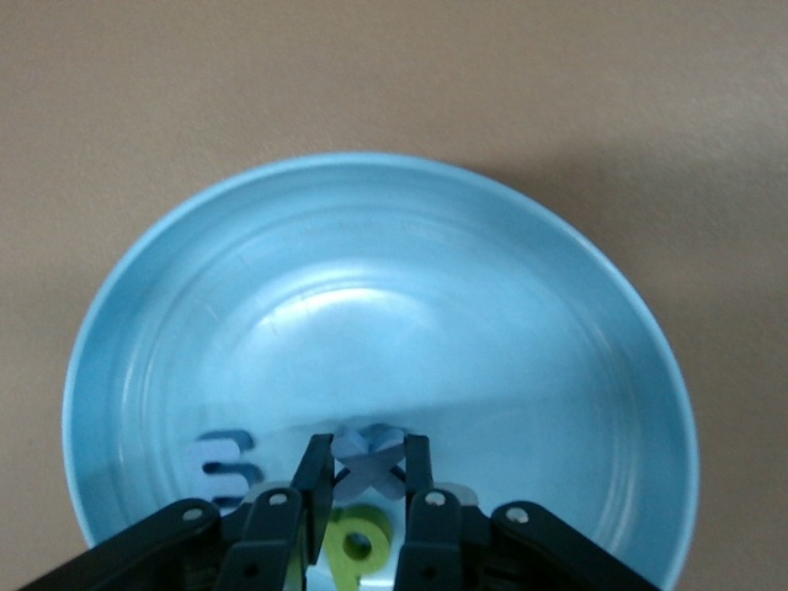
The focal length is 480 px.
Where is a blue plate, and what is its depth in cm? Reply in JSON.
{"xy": [329, 292], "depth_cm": 16.2}
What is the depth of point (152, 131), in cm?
16.3
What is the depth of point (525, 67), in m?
0.146
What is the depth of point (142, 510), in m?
0.175
